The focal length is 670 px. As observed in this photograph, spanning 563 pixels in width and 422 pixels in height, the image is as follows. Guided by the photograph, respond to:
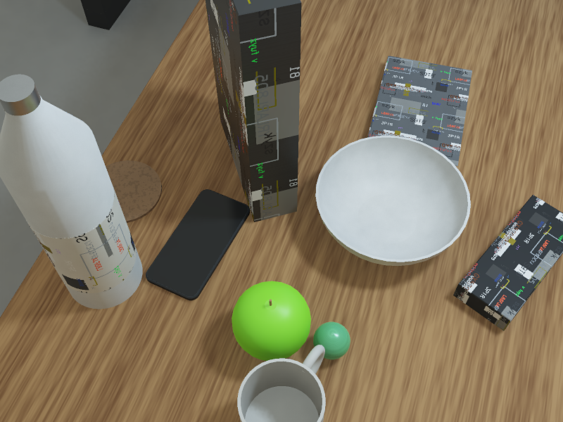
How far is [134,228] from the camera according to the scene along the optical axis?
822 mm

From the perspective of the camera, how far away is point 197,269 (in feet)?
2.559

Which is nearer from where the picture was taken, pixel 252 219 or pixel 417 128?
pixel 252 219

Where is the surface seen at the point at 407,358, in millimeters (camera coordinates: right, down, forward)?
(137, 160, 726)

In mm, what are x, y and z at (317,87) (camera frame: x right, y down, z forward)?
(50, -175, 950)

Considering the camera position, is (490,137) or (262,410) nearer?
(262,410)

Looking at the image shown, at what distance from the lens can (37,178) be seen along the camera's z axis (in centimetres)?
56.3

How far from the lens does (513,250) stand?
0.767m

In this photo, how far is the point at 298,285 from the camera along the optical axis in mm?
776

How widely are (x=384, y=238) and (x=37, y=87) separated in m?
1.311

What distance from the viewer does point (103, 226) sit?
649 millimetres

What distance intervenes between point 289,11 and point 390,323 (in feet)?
1.196

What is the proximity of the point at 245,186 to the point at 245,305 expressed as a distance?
0.186 metres

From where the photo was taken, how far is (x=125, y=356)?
0.730 metres

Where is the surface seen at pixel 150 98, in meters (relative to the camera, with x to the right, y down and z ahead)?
(-0.184, -0.158, 0.941)

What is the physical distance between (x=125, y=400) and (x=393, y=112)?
1.626 ft

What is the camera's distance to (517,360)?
724 millimetres

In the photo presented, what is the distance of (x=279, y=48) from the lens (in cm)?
60.2

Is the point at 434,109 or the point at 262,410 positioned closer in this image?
the point at 262,410

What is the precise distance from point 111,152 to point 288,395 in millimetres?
404

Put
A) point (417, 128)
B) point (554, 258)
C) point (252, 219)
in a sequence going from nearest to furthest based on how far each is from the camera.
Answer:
point (554, 258)
point (252, 219)
point (417, 128)

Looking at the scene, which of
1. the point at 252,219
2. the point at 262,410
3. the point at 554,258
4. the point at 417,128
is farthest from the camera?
the point at 417,128

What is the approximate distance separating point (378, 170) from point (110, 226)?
0.352m
